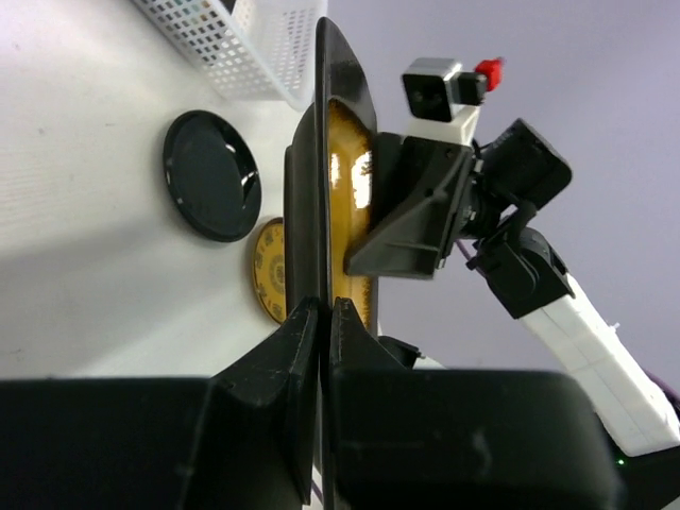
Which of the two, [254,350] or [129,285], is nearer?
[254,350]

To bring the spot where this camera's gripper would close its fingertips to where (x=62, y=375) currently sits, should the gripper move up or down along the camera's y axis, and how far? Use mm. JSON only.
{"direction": "down", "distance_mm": 69}

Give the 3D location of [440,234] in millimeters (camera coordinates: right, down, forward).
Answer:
(68, -18, 289)

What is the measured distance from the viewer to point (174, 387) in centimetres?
3.7

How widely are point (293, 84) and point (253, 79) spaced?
0.226 ft

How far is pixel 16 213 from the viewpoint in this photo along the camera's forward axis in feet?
0.957

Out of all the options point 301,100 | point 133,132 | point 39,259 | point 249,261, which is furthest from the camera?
point 249,261

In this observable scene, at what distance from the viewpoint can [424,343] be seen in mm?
827

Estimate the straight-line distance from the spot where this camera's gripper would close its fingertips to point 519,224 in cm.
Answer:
26.4

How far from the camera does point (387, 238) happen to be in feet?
0.904

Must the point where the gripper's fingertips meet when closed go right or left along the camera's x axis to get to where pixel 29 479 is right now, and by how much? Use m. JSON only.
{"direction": "left", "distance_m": 0.017}

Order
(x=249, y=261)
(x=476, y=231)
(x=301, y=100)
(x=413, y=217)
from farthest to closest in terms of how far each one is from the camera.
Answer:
(x=249, y=261) → (x=301, y=100) → (x=476, y=231) → (x=413, y=217)

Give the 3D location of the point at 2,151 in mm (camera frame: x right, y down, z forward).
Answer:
(-240, -77, 289)

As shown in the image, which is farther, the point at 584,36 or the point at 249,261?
the point at 584,36

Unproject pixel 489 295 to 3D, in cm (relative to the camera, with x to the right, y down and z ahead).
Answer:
(26.6, 6.4, 75.1)

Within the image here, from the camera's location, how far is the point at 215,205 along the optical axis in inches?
18.26

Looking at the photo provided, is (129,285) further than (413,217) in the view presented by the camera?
Yes

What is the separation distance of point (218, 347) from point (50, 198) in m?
0.219

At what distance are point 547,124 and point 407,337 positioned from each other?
45.7 centimetres

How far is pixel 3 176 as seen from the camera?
0.288 m

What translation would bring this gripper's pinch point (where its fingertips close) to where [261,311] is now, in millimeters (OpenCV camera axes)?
(-97, 49, 378)

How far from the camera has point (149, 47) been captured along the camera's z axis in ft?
1.363

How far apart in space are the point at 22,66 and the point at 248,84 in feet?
0.684

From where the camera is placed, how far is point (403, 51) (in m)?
0.700

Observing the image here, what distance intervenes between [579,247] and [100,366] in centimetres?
70.0

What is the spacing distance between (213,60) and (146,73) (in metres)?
0.071

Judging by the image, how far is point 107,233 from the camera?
0.353m
